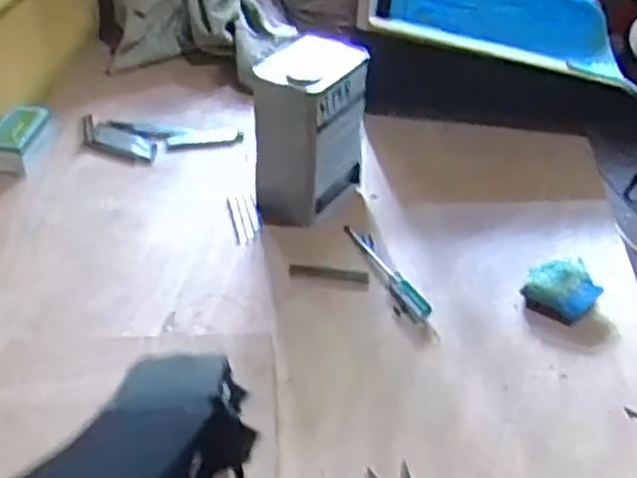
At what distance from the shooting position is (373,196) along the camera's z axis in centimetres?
116.5

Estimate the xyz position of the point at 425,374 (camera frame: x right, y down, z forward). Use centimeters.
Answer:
(13.0, 16.5, 89.1)

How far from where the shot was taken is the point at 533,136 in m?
1.27

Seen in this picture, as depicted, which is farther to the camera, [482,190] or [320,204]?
[482,190]

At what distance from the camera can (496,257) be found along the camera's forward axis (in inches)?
42.92

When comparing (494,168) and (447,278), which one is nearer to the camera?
(447,278)

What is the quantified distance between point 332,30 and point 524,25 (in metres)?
0.45

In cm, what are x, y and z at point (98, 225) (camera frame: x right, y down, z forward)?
(-33.1, -2.1, 109.3)

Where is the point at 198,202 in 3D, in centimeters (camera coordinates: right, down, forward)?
(-18.8, -5.7, 114.2)

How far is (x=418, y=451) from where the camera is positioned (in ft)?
2.60

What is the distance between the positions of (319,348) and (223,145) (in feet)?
1.69

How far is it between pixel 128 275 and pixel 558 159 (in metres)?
0.75

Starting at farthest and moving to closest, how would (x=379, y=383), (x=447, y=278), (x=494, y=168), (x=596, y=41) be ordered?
(x=596, y=41) > (x=494, y=168) > (x=447, y=278) > (x=379, y=383)

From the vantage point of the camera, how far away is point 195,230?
1.09 metres

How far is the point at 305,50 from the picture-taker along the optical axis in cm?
104.5

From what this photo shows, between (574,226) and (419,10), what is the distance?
692 mm

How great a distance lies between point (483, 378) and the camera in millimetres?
890

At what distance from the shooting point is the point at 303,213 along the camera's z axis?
3.570ft

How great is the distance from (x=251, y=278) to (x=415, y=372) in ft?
0.87

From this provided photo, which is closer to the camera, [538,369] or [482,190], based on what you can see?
[538,369]

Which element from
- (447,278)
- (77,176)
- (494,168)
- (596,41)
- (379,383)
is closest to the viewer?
(379,383)

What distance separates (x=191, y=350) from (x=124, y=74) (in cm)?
80.9

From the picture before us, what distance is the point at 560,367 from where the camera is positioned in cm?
91.1
